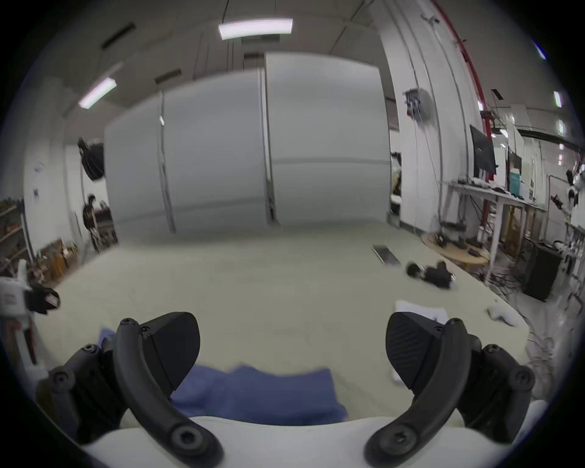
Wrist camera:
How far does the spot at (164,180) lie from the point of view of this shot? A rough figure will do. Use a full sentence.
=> Measured from the camera, the spot at (164,180) is 1.3 m away.
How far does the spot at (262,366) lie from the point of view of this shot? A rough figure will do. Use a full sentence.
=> Along the camera's viewing axis, the spot at (262,366) is 0.3 m out.
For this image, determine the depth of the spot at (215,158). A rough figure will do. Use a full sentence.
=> In camera coordinates, the spot at (215,158) has a depth of 1.3 m.
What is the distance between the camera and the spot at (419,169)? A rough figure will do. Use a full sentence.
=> In this image, the depth of the spot at (419,169) is roughly 1.7 m.
